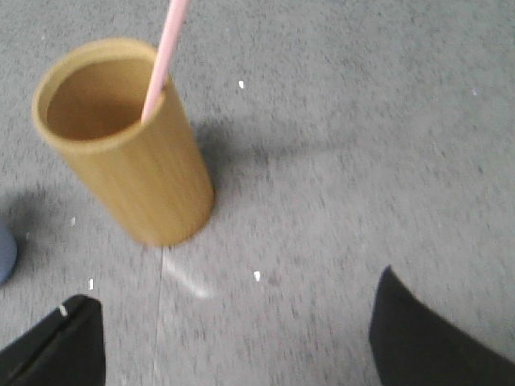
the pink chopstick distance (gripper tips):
15 cm
